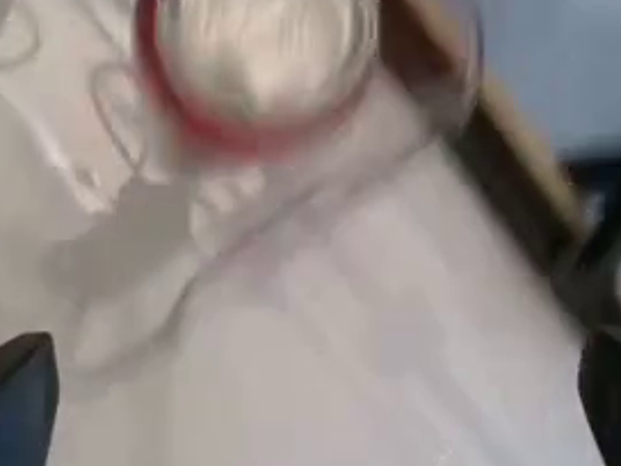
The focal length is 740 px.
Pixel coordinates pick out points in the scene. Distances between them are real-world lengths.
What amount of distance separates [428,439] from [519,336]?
0.063m

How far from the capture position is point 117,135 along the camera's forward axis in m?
0.305

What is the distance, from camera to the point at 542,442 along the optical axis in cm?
34.7

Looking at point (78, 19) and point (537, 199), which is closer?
point (78, 19)

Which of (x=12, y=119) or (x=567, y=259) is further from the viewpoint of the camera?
(x=567, y=259)

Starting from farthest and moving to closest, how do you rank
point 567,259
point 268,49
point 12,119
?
point 567,259 → point 12,119 → point 268,49

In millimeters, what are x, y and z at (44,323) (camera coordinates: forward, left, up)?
(299, 112, -38)

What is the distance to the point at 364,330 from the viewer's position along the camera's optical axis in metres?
0.328

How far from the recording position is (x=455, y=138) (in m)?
0.335

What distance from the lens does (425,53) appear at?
331 millimetres

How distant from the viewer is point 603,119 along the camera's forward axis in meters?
0.347

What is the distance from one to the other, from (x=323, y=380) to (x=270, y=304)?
0.135 feet

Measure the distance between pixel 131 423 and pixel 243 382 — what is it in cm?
5.1

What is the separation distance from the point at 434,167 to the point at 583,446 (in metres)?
0.149

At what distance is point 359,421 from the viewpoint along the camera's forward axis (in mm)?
328

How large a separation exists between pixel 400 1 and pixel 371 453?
0.657ft

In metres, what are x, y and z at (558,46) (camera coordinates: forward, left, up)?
(0.343, -0.111, 0.084)

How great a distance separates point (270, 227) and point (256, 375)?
65 mm

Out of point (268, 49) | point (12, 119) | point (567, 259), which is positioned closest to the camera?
point (268, 49)

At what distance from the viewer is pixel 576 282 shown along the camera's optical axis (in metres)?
0.335

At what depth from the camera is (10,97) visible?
0.970 feet

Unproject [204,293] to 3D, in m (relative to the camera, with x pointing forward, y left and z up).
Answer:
(0.313, 0.046, -0.026)

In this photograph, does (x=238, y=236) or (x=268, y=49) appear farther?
(x=238, y=236)
